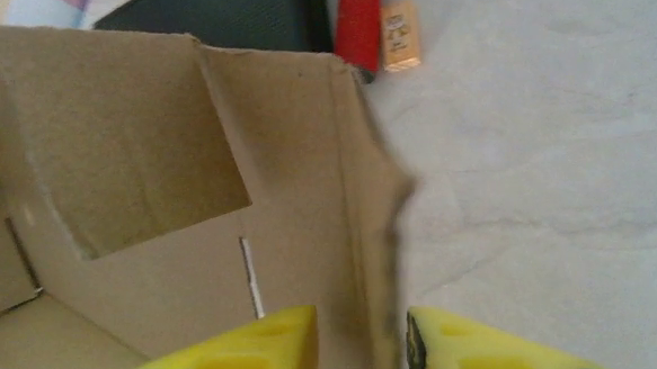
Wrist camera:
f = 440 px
<question>Give me the side offset to the small tan tag at [399, 35], measured from the fingertips. Measure in mm. If something is missing from the image, reply 'missing'.</question>
<answer>right: 35 mm</answer>
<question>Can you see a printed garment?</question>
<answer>no</answer>
